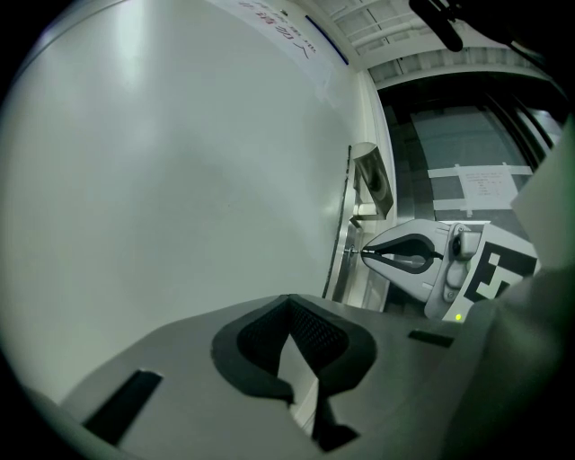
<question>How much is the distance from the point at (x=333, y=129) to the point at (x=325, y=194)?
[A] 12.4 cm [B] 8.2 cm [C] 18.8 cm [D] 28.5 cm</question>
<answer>[A] 12.4 cm</answer>
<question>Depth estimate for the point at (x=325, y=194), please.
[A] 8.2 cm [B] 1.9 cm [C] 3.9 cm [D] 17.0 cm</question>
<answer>[D] 17.0 cm</answer>
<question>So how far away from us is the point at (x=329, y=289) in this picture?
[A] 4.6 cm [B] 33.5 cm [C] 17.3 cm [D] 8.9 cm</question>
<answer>[C] 17.3 cm</answer>
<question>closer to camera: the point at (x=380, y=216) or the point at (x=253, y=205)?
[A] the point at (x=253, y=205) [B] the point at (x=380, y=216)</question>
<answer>[A] the point at (x=253, y=205)</answer>
